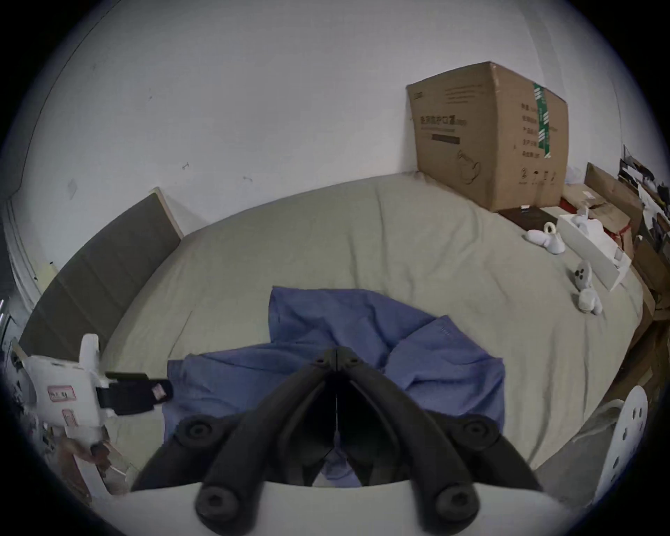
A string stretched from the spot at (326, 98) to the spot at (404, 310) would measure 975mm.
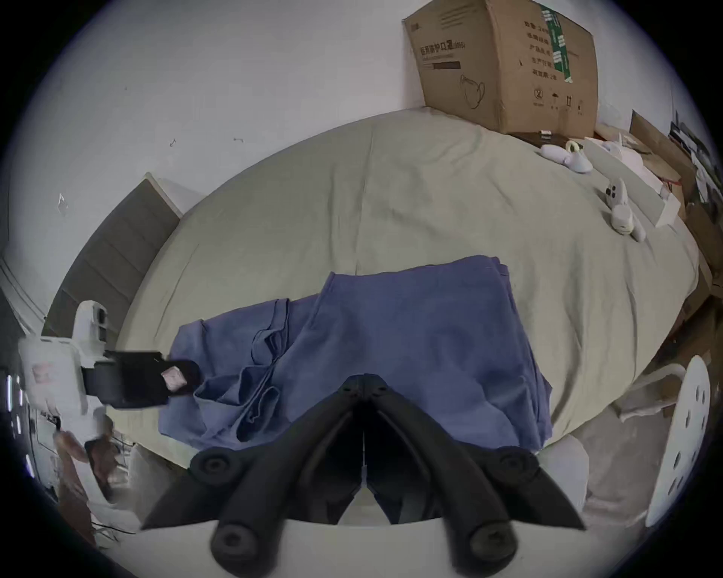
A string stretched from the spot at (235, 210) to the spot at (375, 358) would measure 582mm.
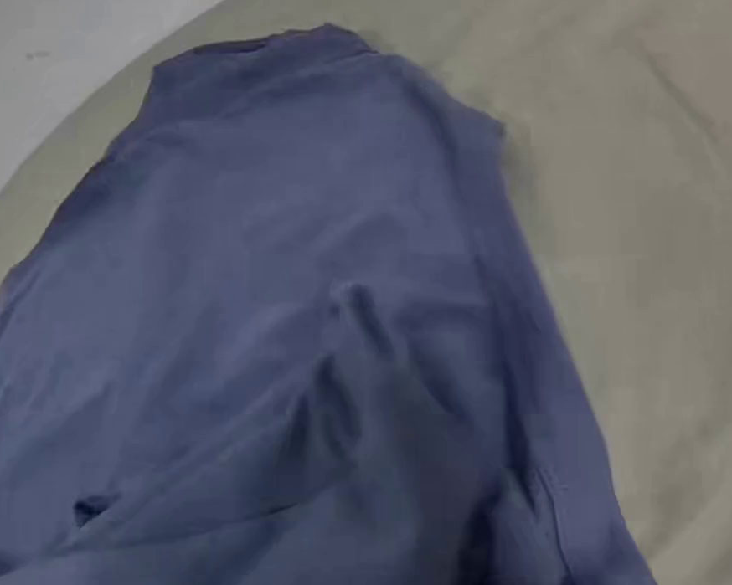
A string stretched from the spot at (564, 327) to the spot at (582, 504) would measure 53mm.
